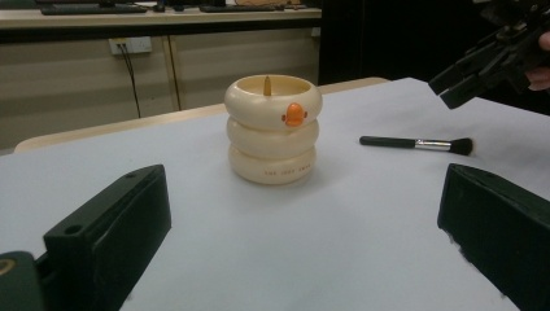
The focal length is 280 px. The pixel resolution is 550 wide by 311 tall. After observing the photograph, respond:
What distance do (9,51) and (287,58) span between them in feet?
4.341

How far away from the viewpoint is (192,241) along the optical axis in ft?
0.783

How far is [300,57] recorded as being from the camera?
1849 millimetres

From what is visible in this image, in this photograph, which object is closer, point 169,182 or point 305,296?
point 305,296

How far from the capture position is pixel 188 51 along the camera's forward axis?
4.713 feet

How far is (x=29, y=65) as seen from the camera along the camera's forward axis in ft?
3.611

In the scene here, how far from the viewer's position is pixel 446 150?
381mm

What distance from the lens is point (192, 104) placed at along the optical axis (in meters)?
1.570

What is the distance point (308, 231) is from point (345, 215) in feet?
0.143

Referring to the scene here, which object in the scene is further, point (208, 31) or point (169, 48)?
point (169, 48)

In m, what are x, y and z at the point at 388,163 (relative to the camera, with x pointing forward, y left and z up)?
(0.353, -0.142, -0.011)

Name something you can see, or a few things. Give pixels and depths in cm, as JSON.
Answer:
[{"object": "holder", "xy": [273, 130], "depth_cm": 26.9}]

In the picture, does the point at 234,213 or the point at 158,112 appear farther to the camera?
the point at 158,112

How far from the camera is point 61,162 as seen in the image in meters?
0.338

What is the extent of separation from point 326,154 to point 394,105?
0.245m

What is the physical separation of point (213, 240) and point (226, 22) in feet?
3.477

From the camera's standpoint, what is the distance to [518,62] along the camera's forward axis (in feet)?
0.937

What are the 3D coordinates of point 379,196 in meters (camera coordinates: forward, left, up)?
(0.297, -0.110, -0.043)
